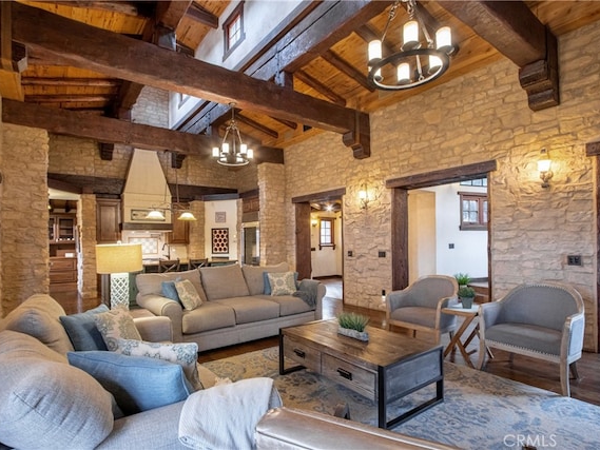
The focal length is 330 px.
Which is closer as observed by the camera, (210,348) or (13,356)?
(13,356)

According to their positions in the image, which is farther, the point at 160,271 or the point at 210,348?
the point at 160,271

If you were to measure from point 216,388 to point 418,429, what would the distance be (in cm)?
165

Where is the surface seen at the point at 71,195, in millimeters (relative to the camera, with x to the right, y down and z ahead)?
(-5796, -745, 8240)

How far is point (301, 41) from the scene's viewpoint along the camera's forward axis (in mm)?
4205

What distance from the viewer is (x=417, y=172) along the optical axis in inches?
208

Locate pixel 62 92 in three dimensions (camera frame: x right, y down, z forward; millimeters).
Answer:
(-4783, -2675, 6555)

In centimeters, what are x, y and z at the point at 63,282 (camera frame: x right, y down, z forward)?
(-708, 174, 975)

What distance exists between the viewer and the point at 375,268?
19.4 feet

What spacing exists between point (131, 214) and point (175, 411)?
8.00m

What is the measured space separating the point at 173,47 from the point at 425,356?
181 inches

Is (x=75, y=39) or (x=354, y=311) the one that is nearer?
(x=75, y=39)

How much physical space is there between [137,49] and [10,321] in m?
3.01

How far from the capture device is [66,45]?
316 cm

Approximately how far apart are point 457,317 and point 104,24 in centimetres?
638

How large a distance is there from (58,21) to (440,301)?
4.76m

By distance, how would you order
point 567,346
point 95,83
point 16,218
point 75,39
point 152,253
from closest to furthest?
point 567,346, point 75,39, point 16,218, point 95,83, point 152,253

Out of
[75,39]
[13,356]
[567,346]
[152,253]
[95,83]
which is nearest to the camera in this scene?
[13,356]

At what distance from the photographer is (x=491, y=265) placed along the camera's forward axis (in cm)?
441

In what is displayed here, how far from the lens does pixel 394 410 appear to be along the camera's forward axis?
2499 millimetres

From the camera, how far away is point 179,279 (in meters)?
3.95

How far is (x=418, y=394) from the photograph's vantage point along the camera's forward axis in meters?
2.74

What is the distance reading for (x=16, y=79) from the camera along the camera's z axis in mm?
4519
